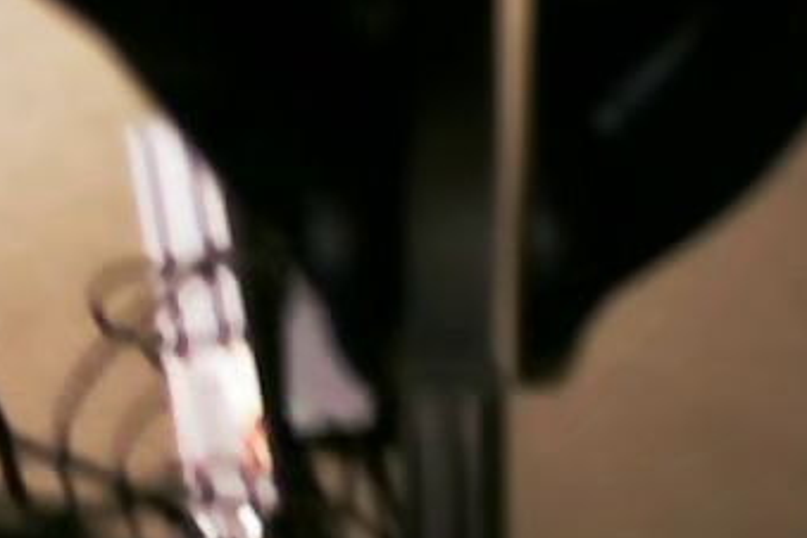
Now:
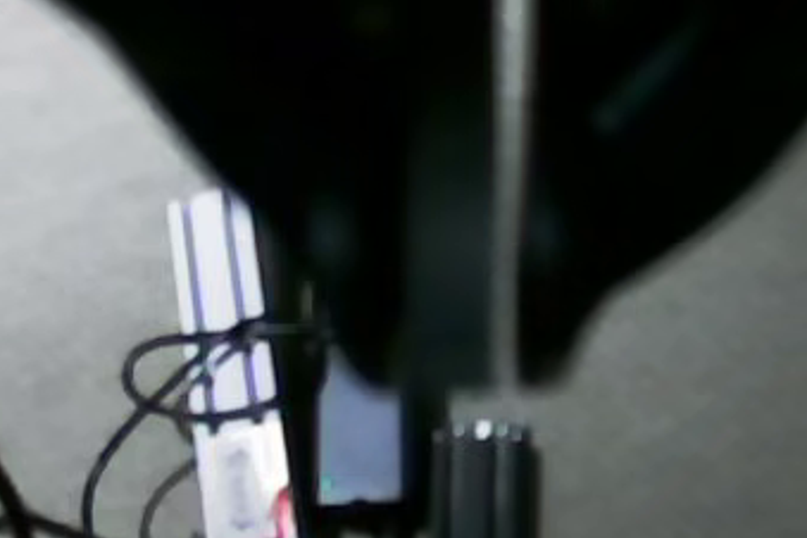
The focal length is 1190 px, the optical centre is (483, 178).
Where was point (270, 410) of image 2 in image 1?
[239, 341]
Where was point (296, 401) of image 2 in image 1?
[265, 332]
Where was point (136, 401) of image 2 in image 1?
[105, 330]
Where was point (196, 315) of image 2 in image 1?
[160, 243]
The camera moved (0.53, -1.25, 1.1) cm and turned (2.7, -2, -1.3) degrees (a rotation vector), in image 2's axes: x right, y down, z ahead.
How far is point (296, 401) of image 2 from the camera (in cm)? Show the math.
In image 1: (265, 332)
Lens distortion: small
Without the rotation = (265, 332) rotated by (-2.7, 2, 1.3) degrees = (302, 384)
Parallax in y = 384 - 401 = -17 px
Pixels from centre = 384 - 178 = 206 px
Depth = (focal length · move down - pixels from centre · move ahead) / parallax = (1190 · (-1.25) - 206 · 1.1) / (-17) = (-1487.5 - 226.6) / (-17) = -1714.1 / (-17) = 100.8 cm
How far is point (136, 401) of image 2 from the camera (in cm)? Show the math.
In image 1: (105, 330)
Lens distortion: too large to triangulate
Depth ≈ 105.5 cm
